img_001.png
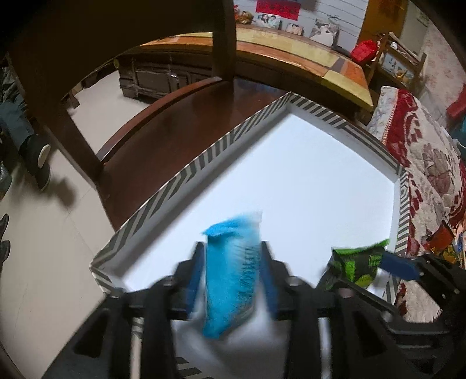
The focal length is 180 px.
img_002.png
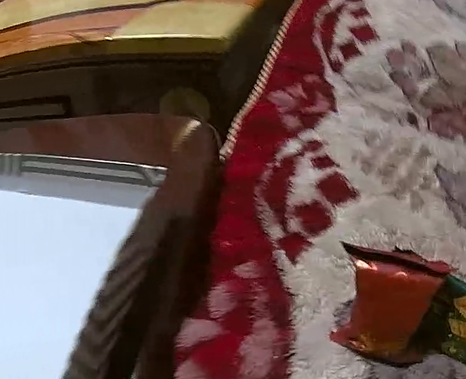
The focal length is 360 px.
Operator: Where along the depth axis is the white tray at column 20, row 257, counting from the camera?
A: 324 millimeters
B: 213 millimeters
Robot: B
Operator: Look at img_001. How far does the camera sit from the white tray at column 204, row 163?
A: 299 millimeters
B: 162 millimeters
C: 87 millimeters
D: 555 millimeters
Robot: B
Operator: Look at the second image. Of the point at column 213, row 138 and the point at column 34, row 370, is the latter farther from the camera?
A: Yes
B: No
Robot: B
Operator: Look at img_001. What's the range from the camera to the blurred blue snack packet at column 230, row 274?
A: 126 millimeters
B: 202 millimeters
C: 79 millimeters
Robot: C
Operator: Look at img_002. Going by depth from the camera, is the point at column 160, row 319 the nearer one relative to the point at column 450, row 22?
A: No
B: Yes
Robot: B
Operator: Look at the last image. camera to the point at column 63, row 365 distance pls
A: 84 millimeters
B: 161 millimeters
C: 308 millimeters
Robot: B
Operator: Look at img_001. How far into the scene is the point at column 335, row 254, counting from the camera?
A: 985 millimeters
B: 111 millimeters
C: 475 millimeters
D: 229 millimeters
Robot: B
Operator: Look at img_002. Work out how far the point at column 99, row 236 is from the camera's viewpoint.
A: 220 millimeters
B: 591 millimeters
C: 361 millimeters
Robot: A
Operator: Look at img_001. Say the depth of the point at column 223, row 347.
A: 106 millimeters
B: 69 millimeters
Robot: A
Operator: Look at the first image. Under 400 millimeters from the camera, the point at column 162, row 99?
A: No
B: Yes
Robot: B
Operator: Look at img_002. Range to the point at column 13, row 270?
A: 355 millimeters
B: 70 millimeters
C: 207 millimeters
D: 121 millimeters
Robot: C
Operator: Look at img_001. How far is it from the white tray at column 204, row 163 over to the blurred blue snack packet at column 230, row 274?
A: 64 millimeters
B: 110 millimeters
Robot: B
